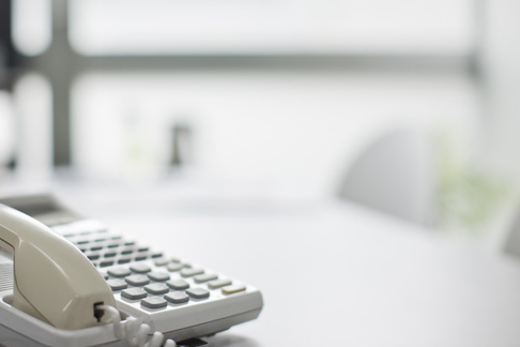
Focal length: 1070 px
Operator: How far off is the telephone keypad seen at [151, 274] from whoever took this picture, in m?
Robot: 0.857 meters
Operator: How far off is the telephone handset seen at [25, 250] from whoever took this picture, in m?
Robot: 0.772 meters
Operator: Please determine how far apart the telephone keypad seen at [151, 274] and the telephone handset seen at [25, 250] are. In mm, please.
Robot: 125 millimeters
